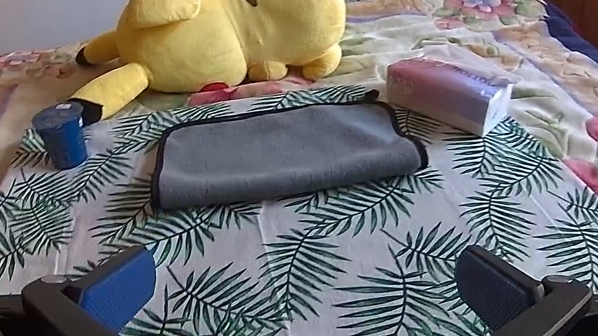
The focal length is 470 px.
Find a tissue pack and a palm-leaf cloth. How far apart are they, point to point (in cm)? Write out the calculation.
Tissue pack: at (449, 94), depth ≈ 57.5 cm
Palm-leaf cloth: at (305, 271), depth ≈ 38.9 cm
Difference in the image plane ≈ 24.9 cm
Depth difference = 57.5 − 38.9 = 18.6 cm
Total distance = √(difference in the image plane² + depth difference²) = √(24.9² + 18.6²) = 31.1 cm
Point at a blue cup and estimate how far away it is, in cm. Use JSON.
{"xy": [61, 135], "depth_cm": 50.6}
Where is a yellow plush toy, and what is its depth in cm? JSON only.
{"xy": [229, 26], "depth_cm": 72.5}
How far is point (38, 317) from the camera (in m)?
0.077
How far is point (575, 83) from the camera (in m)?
0.740
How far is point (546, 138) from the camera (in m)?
0.593
